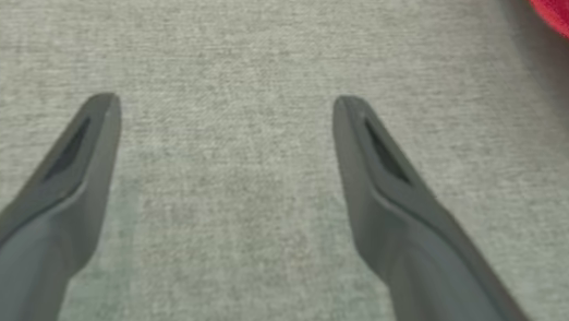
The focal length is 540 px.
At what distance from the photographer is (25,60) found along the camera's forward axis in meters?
0.129

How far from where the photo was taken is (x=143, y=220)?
0.381ft

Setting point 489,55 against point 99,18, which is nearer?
point 99,18

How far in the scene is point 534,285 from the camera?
131 millimetres

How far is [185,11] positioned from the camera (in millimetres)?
149

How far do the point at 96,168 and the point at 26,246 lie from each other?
18mm

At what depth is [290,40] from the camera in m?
0.152

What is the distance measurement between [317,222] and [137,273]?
4.1 centimetres

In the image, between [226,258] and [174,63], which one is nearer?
[226,258]

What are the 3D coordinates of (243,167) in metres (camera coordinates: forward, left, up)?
(0.128, 0.010, -0.002)

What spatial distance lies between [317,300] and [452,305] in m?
0.049

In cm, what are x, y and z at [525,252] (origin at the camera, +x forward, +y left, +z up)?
(13.5, -5.5, -2.1)

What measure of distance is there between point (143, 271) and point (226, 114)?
44 millimetres

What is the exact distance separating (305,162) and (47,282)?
0.073 metres

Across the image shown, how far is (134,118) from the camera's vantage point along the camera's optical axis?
0.128 m

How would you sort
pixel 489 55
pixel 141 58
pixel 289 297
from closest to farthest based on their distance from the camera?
pixel 289 297
pixel 141 58
pixel 489 55

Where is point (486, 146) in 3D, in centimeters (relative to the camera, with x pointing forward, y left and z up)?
(14.7, -5.2, 0.4)

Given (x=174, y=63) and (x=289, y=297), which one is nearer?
(x=289, y=297)

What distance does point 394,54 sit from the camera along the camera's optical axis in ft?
0.516

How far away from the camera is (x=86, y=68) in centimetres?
13.2

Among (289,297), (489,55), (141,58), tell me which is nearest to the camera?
(289,297)

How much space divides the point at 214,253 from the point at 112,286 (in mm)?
22

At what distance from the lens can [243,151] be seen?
0.130m
